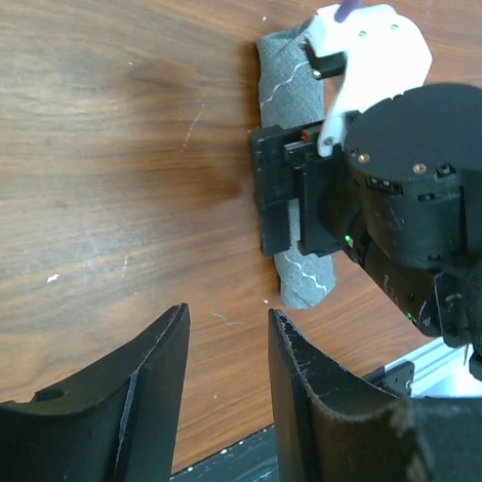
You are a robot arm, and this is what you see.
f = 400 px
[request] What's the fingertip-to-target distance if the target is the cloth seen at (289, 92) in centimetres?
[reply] Approx. 25.0 centimetres
